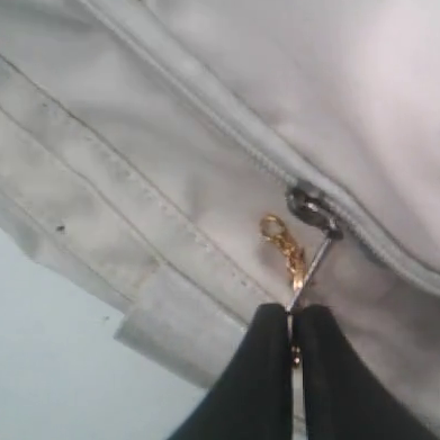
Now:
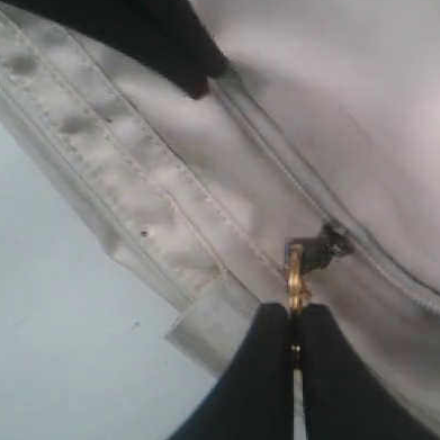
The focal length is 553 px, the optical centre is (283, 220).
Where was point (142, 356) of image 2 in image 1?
[112, 342]
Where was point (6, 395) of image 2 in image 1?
out of view
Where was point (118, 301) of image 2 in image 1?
[77, 289]
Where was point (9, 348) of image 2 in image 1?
out of view
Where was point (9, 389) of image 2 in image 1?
out of view
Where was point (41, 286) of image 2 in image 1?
out of view
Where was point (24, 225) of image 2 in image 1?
out of view
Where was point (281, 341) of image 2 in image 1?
on the gripper
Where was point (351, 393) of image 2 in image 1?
on the gripper
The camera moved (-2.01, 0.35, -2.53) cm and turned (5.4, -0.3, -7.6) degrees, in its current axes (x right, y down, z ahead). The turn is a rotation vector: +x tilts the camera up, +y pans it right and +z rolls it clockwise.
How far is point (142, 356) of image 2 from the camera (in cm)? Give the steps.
Match in image 1: (112, 342)
Lens distortion: small
Without the rotation = (112, 342) rotated by (-5.4, 0.3, 7.6) degrees = (93, 373)
Disparity in x = 93 - 142 = -49 px
Pixels from centre = 93 - 283 = -190 px
Depth = (focal length * move right - pixels from centre * move ahead) / disparity = (553 * (-2.01) - (-190) * (-2.53)) / (-49) = (-1111.53 - 480.7) / (-49) = -1592.23 / (-49) = 32.5 cm
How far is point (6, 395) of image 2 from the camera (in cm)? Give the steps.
Match in image 1: out of view, so can't triangulate
Depth by eye ≈ 32.6 cm
